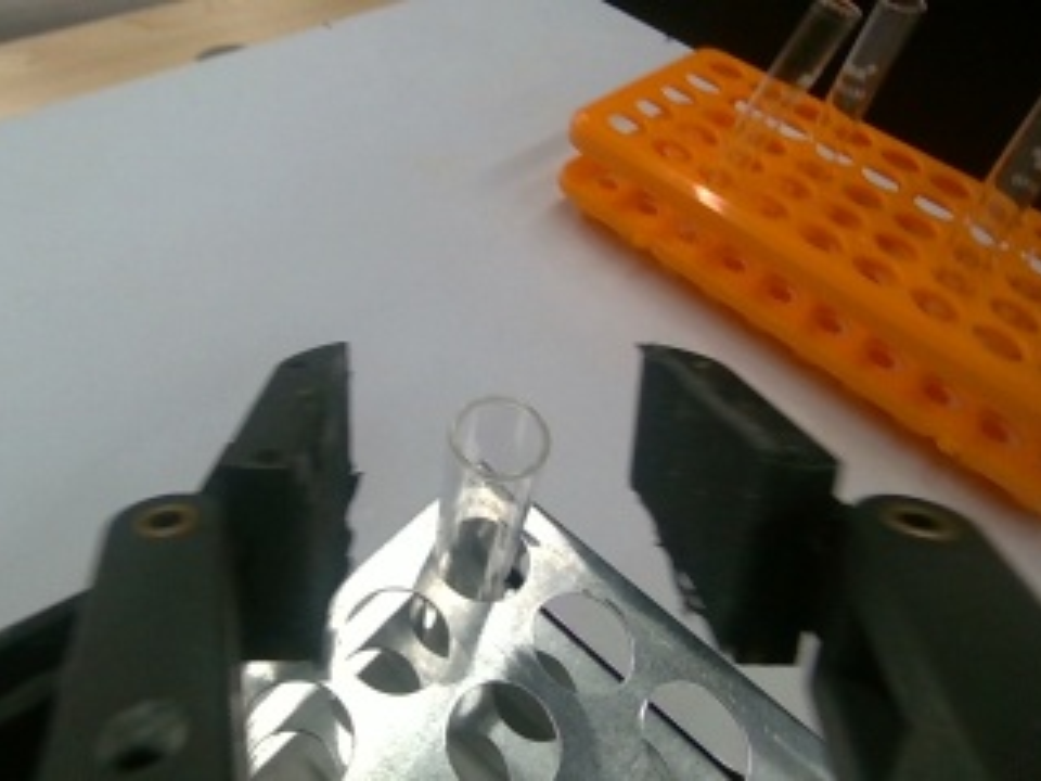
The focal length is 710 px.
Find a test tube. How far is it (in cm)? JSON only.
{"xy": [496, 444], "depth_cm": 10.8}
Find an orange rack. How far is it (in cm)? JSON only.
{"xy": [811, 242], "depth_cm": 27.1}
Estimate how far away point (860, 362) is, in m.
0.265
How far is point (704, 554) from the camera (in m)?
0.090
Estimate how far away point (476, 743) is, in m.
0.113
